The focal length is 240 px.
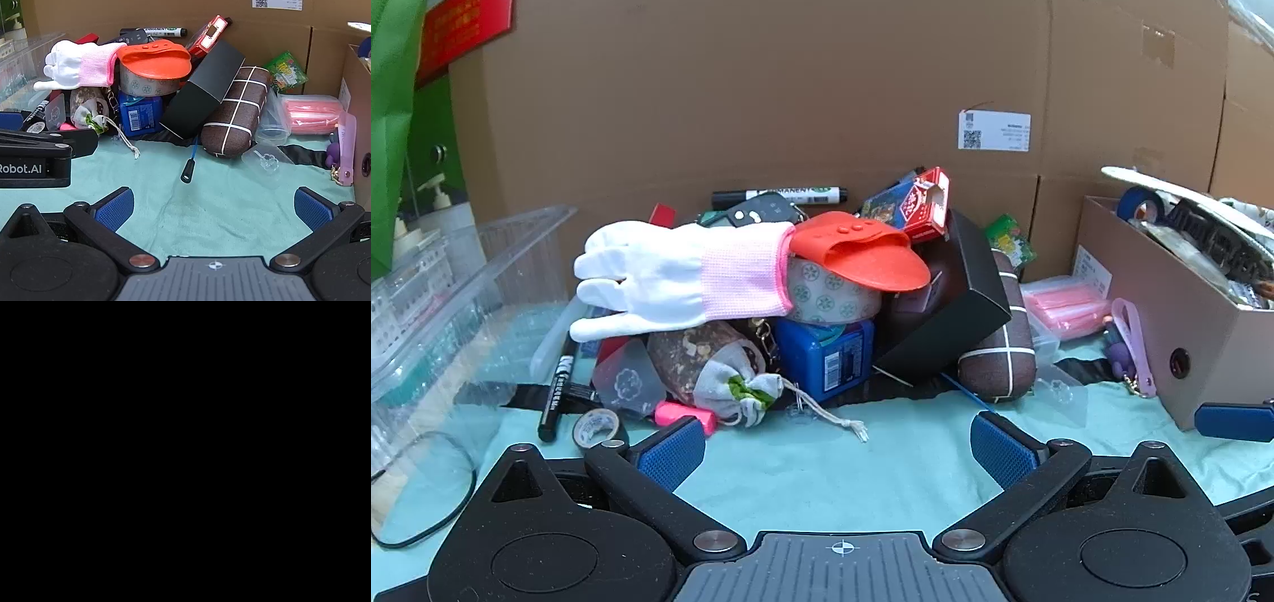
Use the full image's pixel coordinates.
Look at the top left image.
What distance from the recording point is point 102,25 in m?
0.428

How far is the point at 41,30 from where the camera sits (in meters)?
0.475

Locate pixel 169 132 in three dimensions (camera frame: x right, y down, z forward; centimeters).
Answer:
(-2.2, -2.6, 34.7)

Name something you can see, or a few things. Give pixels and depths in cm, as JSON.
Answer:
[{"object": "teal cloth", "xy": [208, 206], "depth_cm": 24.5}]

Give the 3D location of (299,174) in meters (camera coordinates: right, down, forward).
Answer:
(0.131, 0.030, 0.267)

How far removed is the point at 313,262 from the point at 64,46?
1.269ft

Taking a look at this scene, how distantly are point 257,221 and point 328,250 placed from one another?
172mm

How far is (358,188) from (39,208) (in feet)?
1.183

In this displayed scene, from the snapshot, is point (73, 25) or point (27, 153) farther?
point (73, 25)

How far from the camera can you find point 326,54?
340 millimetres

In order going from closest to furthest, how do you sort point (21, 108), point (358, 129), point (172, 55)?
point (358, 129) < point (172, 55) < point (21, 108)

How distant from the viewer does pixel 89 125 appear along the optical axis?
1.050 ft

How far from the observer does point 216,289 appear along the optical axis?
0.163ft

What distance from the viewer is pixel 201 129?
319 millimetres

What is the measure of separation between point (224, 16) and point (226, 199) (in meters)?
0.288

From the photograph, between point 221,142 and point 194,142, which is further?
point 194,142

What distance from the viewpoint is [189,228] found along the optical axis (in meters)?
0.225

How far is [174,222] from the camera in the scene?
0.231m
